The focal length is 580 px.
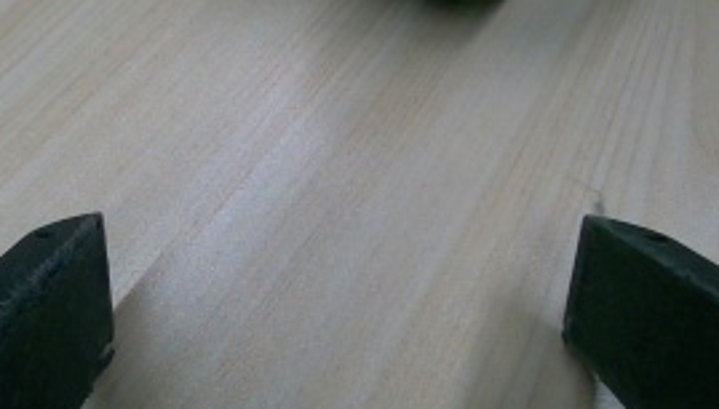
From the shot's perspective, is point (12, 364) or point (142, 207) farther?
point (142, 207)

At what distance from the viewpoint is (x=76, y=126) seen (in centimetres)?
11.8

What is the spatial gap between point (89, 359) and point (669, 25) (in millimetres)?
148

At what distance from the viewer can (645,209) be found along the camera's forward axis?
0.403ft

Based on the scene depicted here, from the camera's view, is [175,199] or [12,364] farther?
[175,199]

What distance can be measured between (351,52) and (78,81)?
0.062 m

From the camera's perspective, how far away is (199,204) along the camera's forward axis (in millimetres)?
112

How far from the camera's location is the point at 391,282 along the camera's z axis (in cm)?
10.9

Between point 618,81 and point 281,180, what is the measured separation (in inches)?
3.16

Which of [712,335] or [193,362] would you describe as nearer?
[712,335]

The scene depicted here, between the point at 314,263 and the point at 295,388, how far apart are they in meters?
0.023

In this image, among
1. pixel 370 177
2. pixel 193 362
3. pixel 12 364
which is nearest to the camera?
pixel 12 364

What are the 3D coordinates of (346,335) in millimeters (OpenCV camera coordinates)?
(-3, 23, 103)

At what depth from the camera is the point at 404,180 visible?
12.0 cm

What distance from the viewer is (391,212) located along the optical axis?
11.6 centimetres

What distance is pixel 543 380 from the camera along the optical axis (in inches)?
4.08

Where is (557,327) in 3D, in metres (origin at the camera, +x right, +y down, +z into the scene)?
(0.035, 0.022, 0.109)

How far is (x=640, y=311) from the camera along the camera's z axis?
0.258ft

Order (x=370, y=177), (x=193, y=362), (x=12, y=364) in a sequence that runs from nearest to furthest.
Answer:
(x=12, y=364) < (x=193, y=362) < (x=370, y=177)

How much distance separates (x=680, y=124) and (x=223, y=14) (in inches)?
4.16

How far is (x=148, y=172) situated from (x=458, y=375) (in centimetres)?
7.1

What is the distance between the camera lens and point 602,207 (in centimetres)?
12.2

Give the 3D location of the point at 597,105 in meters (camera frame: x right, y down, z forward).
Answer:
(0.052, -0.022, 0.135)
